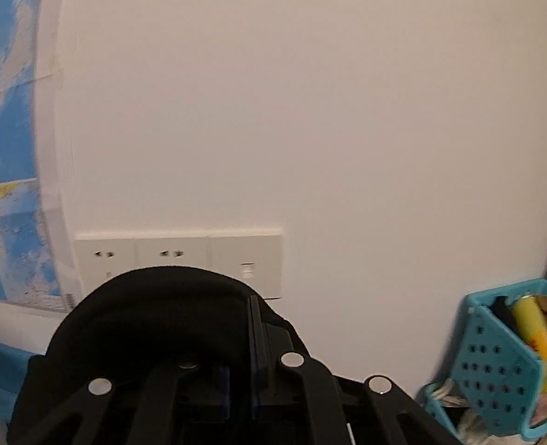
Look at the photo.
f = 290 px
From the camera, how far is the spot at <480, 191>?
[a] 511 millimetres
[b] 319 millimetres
b
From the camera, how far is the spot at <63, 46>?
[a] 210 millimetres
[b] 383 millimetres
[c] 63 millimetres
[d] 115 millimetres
a
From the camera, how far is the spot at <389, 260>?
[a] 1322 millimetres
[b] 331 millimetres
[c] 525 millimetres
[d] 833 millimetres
b
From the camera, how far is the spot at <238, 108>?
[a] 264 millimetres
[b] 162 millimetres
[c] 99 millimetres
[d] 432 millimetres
a
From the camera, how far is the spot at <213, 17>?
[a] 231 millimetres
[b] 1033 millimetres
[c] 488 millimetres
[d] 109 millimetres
a
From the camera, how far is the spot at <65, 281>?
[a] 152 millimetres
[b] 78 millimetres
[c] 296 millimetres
c
